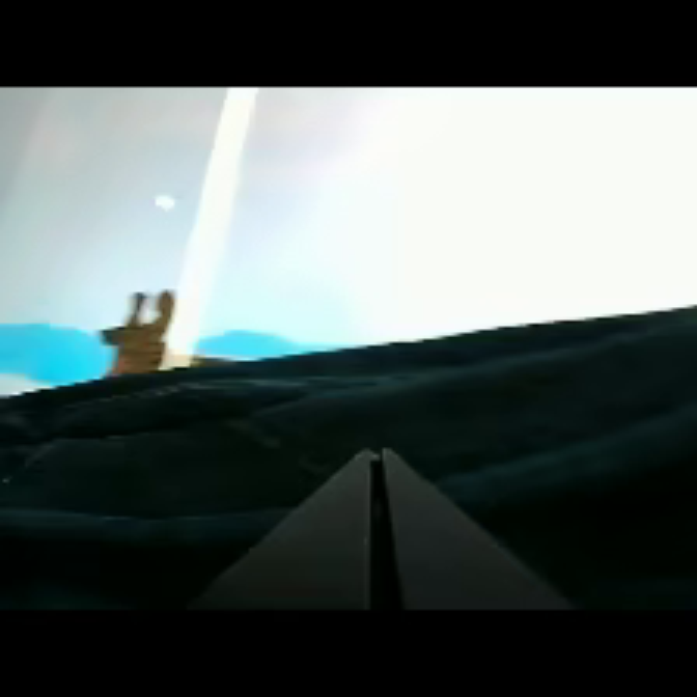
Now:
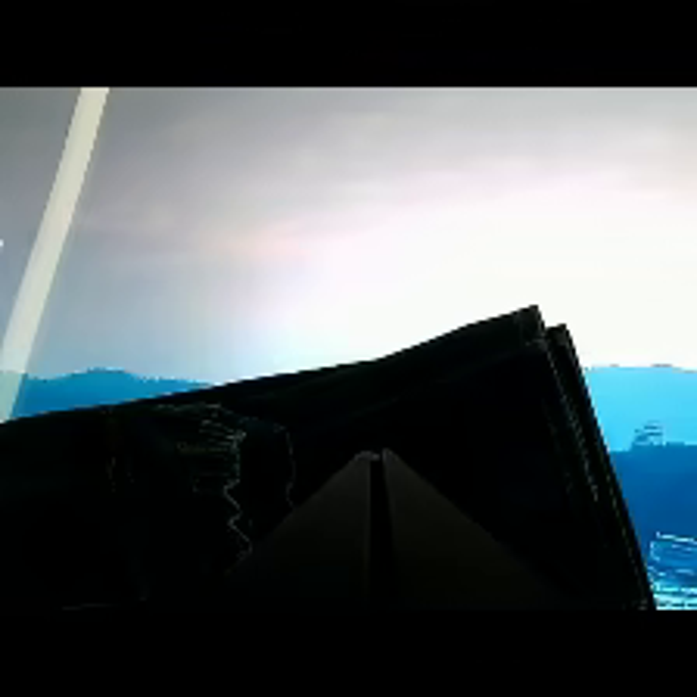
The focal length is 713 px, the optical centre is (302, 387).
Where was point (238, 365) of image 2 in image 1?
[486, 300]
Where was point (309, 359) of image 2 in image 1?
[625, 284]
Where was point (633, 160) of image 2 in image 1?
out of view
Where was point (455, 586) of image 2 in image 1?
on the gripper
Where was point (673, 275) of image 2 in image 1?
out of view
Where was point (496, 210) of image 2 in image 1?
out of view
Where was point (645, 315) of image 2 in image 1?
out of view
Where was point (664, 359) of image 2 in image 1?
out of view
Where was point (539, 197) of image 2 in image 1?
out of view
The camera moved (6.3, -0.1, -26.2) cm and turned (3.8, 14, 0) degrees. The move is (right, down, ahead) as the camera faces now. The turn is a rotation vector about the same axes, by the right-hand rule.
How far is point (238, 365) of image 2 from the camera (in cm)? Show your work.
Match in image 1: (486, 300)
Lens distortion: small
Without the rotation = (486, 300) rotated by (-3.8, -14, 0) degrees = (307, 350)
Disparity in x = 307 - 238 = 69 px
Pixels from centre = 307 - 302 = 5 px
Depth = (focal length * move right - pixels from centre * move ahead) / disparity = (713 * 6.3 - 5 * (-26.2)) / 69 = (4491.9 - (-131)) / 69 = 4622.9 / 69 = 67.0 cm
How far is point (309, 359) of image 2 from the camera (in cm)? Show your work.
Match in image 1: (625, 284)
Lens distortion: small
Without the rotation = (625, 284) rotated by (-3.8, -14, 0) degrees = (431, 338)
Disparity in x = 431 - 309 = 122 px
Pixels from centre = 431 - 302 = 129 px
Depth = (focal length * move right - pixels from centre * move ahead) / disparity = (713 * 6.3 - 129 * (-26.2)) / 122 = (4491.9 - (-3379.8)) / 122 = 7871.7 / 122 = 64.5 cm
